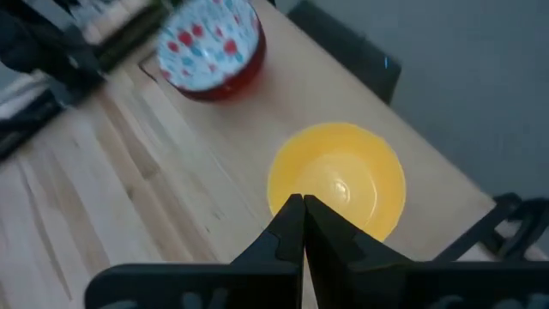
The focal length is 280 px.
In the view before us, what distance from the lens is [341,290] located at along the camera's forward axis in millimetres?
62

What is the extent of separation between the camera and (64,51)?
561 mm

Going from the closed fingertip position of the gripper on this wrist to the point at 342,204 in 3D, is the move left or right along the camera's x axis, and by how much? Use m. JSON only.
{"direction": "right", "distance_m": 0.050}

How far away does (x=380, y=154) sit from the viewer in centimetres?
24.5

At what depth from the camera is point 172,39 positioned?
0.32 m

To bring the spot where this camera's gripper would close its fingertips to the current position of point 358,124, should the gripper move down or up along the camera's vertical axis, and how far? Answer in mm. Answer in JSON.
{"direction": "up", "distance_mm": 55}

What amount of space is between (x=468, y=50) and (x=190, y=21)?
72.1cm

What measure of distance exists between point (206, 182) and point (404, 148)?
1.097 feet

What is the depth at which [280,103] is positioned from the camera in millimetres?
346

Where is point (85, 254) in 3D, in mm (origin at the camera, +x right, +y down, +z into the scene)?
(-351, 180, 509)

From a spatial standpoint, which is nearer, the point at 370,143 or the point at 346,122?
the point at 370,143

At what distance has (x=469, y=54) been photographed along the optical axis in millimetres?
707

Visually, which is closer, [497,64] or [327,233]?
[327,233]

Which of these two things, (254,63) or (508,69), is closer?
(254,63)

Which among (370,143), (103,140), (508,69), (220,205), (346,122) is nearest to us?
(370,143)

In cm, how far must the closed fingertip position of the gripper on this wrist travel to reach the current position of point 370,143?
16.1

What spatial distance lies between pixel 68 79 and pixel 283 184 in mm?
582

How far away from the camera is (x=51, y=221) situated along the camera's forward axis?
0.55 meters

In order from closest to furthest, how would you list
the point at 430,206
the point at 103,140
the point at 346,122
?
the point at 430,206 → the point at 346,122 → the point at 103,140

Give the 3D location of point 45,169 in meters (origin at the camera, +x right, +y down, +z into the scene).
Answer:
(-0.488, 0.028, 0.586)

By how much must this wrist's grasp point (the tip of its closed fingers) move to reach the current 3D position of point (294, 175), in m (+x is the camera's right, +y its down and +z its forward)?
(0.008, 0.000, 0.164)

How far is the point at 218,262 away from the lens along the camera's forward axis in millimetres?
453

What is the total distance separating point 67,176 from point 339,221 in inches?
26.11

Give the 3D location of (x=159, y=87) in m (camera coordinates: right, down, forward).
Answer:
(-0.243, -0.143, 0.583)

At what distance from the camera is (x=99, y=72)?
1.989 ft

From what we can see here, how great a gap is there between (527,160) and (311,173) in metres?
0.59

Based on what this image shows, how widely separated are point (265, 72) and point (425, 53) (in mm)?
573
